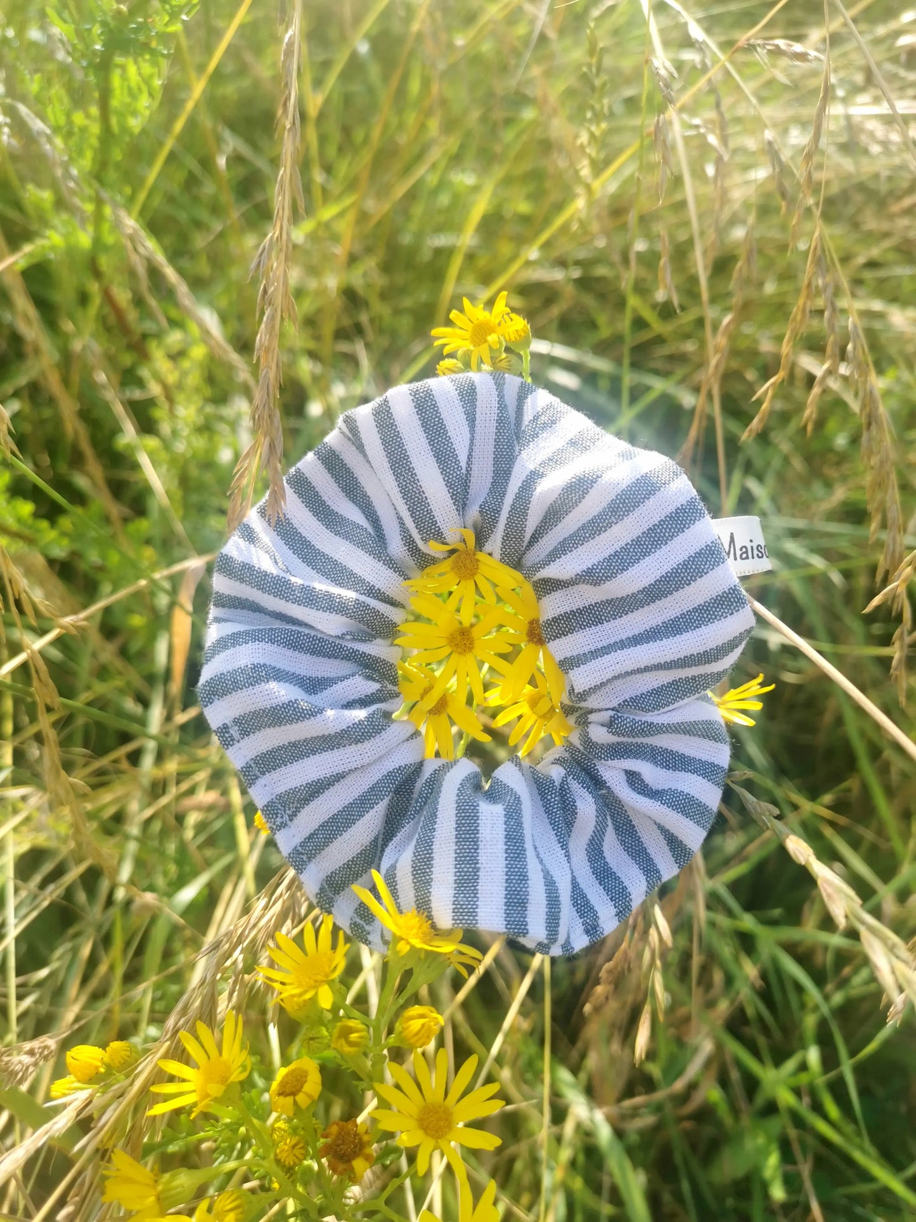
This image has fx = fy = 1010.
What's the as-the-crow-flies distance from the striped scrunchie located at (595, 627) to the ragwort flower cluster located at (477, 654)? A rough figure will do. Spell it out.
two centimetres
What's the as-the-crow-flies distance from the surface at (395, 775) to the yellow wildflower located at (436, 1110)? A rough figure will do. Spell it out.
six centimetres
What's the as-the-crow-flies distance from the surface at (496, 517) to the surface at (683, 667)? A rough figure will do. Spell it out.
four centimetres
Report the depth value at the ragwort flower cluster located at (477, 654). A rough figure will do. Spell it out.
nineteen centimetres
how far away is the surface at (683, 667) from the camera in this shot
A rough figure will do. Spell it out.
eighteen centimetres
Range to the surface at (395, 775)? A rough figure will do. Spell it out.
nineteen centimetres
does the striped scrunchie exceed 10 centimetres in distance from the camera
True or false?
true
